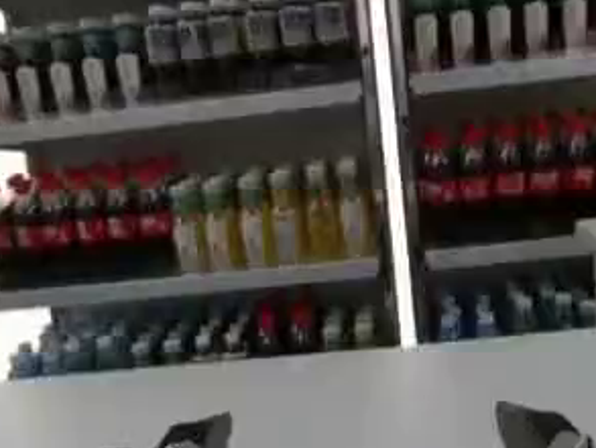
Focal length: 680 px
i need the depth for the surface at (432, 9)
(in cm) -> 137.8 cm.
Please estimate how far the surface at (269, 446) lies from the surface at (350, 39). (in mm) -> 1073 mm.
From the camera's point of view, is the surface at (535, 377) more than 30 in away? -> No.
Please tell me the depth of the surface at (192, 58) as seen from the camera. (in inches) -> 57.0 in.
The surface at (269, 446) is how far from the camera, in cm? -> 48.9 cm.
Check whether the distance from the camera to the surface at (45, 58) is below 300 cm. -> Yes.
